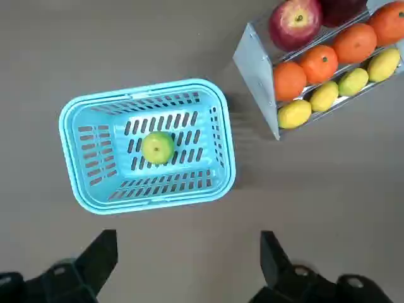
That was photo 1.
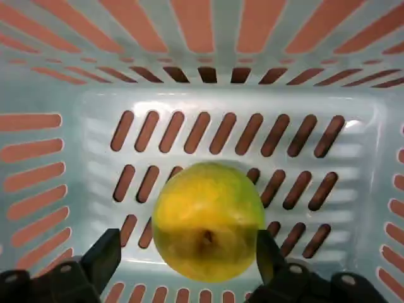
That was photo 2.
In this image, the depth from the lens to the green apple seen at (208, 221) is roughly 149 mm.
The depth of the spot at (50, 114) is 183 mm.
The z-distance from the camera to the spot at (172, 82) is 177 mm.
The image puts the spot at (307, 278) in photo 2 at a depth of 92 mm.
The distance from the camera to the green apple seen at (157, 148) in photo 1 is 577 mm.
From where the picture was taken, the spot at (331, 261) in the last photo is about 221 mm away.
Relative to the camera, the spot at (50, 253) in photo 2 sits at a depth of 192 mm.
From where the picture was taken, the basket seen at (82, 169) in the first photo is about 494 mm away.
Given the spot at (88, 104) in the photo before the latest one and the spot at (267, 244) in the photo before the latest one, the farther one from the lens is the spot at (88, 104) in the photo before the latest one.
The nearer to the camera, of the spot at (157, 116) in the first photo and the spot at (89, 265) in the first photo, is the spot at (89, 265) in the first photo.
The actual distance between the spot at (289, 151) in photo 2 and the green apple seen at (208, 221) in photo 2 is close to 100 mm.
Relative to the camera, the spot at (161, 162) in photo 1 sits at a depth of 589 mm.
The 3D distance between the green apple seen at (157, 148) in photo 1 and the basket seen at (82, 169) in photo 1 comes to 168 mm.
